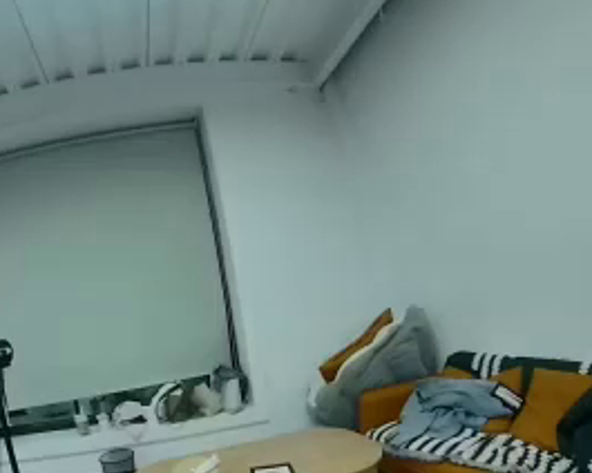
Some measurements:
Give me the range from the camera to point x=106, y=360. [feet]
Approximately 6 ft.
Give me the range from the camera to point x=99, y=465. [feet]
Approximately 5 ft.
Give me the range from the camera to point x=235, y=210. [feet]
Approximately 7 ft.
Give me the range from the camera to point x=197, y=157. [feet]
Approximately 8 ft.
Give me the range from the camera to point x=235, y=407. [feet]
Approximately 6 ft.
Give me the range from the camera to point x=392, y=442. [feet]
Approximately 5 ft.
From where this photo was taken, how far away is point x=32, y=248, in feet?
Somewhere near 6 ft.
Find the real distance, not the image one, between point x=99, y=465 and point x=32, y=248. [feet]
About 5 ft apart.
